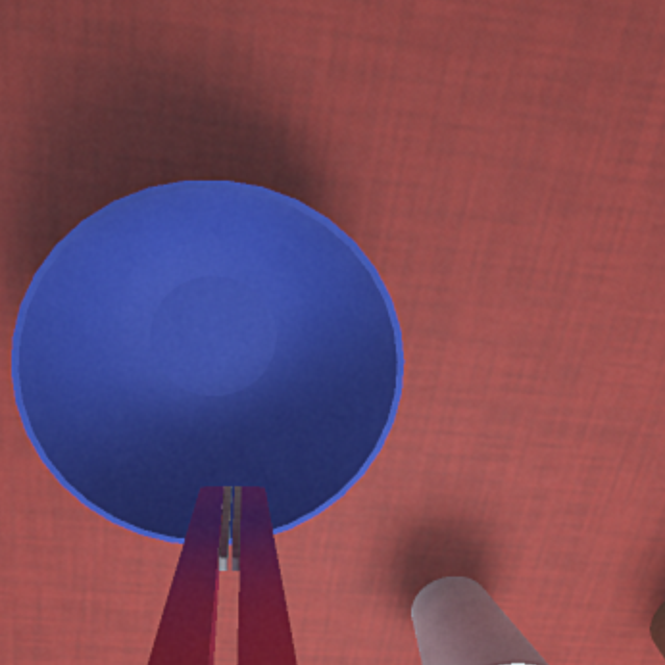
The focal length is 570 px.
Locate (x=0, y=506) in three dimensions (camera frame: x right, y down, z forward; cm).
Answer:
(-19.3, 10.1, 30.7)

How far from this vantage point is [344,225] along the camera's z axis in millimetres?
298

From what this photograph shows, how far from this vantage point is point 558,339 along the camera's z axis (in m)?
0.340

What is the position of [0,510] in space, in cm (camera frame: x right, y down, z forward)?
(-19.4, 10.4, 30.8)

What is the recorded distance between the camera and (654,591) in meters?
0.410

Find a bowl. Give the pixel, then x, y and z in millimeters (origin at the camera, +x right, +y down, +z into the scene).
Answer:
(206, 356), at (-69, 13, 300)

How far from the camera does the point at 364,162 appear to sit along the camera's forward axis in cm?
29.0

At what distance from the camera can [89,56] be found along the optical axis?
0.252 m

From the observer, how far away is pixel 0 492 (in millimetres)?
305

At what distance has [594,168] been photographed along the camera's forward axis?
31.4 cm

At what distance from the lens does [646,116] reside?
311 millimetres
